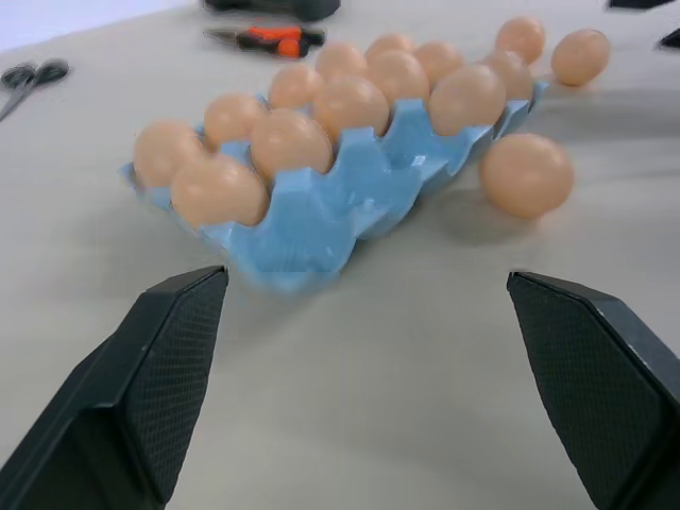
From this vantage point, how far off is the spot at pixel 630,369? 6.2 cm
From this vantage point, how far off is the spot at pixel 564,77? 34.0 cm
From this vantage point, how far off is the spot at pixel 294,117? 21.0 cm
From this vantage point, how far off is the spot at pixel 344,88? 22.9 cm
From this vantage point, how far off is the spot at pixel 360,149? 21.7 cm
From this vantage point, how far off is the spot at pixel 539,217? 20.9 cm
